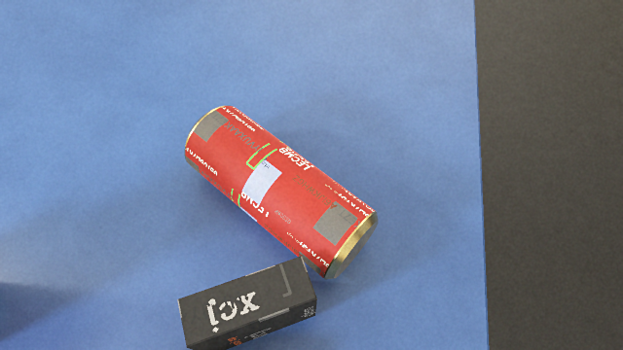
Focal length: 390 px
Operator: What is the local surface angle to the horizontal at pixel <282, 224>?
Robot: 55 deg
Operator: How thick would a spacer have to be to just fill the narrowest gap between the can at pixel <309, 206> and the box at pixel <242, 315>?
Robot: 0.5 centimeters
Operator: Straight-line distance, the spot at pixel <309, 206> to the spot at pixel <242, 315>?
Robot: 7.0 centimeters
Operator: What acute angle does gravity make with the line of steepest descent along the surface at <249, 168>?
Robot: 68 deg
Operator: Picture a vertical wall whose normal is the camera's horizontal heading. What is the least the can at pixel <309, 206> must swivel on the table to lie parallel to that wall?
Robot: 40 deg
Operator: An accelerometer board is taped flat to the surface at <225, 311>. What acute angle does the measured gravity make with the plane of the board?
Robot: 90 deg
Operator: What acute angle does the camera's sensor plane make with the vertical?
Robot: 61 deg
